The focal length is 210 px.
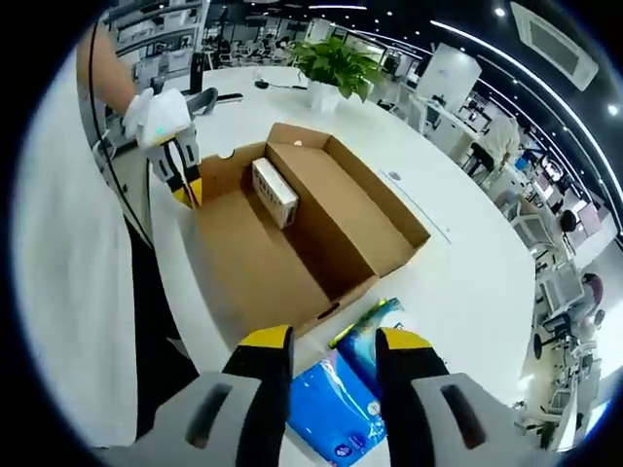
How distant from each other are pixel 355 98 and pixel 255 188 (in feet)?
3.343

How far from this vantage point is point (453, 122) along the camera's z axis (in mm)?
2257

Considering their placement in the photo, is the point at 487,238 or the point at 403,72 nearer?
the point at 487,238

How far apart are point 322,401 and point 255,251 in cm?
22.9

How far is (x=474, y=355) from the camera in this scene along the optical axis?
0.290 metres

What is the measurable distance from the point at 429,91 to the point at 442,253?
553.9 cm

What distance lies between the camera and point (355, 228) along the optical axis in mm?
289

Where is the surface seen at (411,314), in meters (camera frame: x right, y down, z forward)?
(0.143, 0.131, 0.315)

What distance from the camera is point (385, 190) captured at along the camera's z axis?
0.364 m

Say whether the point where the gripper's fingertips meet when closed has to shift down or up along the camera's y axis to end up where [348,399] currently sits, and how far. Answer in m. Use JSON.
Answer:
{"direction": "down", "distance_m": 0.115}

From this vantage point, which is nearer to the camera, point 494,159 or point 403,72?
point 494,159

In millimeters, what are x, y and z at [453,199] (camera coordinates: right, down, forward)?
(426, -130, 598)

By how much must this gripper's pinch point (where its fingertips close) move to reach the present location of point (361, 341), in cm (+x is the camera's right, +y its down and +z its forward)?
(2.8, 6.5, 9.0)

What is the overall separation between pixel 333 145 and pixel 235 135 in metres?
0.285

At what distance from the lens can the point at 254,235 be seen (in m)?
0.318

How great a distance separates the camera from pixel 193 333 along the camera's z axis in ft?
0.687

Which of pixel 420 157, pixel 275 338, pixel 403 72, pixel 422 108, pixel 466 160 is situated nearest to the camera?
pixel 275 338

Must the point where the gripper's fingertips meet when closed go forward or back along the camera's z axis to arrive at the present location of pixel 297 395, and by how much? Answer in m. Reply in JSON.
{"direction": "forward", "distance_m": 0.032}

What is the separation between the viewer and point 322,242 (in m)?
0.293

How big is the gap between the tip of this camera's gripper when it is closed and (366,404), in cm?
13.6

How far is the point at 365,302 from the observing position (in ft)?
1.013

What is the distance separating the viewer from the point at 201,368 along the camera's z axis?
18.7 cm

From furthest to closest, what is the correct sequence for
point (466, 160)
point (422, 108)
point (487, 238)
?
point (466, 160) → point (422, 108) → point (487, 238)

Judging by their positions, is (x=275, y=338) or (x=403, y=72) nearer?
(x=275, y=338)

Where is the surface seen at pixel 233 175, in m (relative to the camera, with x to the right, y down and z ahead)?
(-0.169, -0.112, 0.329)

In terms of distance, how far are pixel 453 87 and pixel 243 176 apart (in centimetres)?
563.1

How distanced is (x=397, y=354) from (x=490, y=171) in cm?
290.3
